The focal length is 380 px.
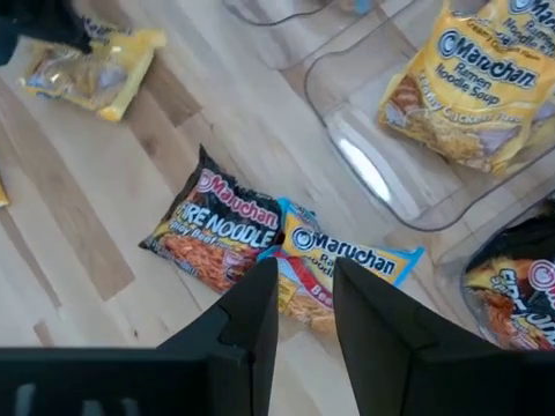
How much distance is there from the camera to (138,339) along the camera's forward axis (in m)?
0.401

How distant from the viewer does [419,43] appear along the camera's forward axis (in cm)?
40.6

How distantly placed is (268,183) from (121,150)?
0.176 meters

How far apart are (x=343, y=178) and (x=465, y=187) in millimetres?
122

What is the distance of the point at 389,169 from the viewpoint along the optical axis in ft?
1.286

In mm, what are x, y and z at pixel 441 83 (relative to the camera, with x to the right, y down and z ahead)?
(145, -110, 332)

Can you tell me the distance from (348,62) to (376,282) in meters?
0.375

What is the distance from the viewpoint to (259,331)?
66 mm

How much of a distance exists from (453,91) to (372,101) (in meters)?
0.091

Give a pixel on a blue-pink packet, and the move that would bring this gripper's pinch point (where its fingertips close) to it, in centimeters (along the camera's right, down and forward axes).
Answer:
(304, 275), offset (1.5, 4.1, 22.7)

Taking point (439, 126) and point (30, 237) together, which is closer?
point (439, 126)

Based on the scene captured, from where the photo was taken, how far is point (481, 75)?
1.057 ft

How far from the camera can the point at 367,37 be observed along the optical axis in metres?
0.414

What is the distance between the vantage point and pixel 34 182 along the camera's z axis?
0.436 metres

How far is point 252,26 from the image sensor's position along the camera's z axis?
1.415 ft

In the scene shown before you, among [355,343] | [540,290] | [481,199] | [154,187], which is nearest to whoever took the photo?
[355,343]

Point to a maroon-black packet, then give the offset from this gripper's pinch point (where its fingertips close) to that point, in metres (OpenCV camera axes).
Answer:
(215,225), offset (-0.068, -0.003, 0.245)

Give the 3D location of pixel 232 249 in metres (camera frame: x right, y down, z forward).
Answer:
(-0.042, 0.039, 0.355)

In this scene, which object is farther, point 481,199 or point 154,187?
point 154,187
